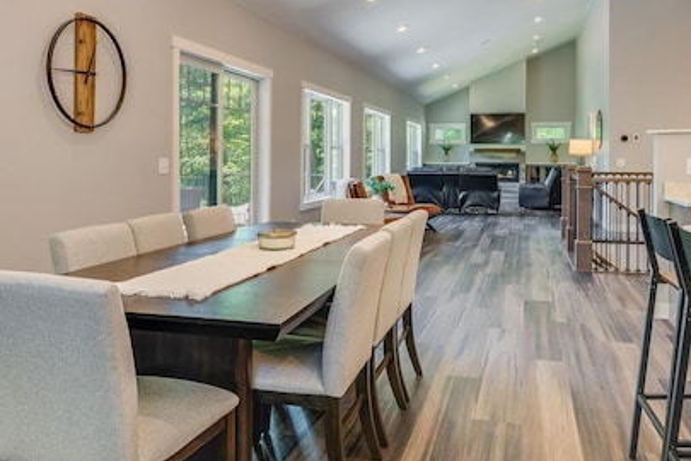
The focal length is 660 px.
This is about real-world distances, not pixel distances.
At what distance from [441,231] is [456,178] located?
2664 mm

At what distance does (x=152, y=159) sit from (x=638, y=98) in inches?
311

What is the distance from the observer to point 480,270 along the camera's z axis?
6914 millimetres

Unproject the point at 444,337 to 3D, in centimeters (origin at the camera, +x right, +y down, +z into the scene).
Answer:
(63, 69, 440)

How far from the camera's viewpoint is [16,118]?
3233 mm

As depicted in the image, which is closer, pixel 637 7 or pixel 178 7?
pixel 178 7

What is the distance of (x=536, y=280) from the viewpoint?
6.43m

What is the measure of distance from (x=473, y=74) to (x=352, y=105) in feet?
22.4

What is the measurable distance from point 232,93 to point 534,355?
3708 mm

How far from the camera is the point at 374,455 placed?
257cm

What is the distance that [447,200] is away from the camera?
42.8ft

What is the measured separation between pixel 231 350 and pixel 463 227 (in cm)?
928

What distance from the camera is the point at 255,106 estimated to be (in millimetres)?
6686

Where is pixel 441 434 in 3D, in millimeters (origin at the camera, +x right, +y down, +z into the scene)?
(390, 850, 2853)

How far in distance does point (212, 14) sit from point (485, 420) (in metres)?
3.90

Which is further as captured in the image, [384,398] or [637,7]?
[637,7]

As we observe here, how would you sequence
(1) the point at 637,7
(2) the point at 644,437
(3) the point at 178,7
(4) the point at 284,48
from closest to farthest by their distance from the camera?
(2) the point at 644,437 → (3) the point at 178,7 → (4) the point at 284,48 → (1) the point at 637,7

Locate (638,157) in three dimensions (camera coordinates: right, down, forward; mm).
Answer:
(4200, -1066, 9968)

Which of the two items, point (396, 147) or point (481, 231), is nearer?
point (481, 231)

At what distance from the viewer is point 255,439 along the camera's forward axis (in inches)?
98.6

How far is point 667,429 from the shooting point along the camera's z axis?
7.15 ft

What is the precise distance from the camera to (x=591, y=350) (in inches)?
164

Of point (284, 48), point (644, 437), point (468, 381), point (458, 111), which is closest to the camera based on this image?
point (644, 437)
